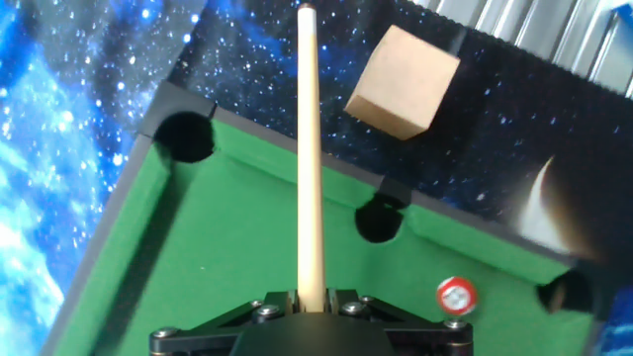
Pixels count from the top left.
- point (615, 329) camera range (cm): 38.8
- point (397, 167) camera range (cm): 37.6
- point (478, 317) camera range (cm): 31.9
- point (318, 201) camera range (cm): 18.3
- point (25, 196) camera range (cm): 34.3
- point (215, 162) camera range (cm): 30.8
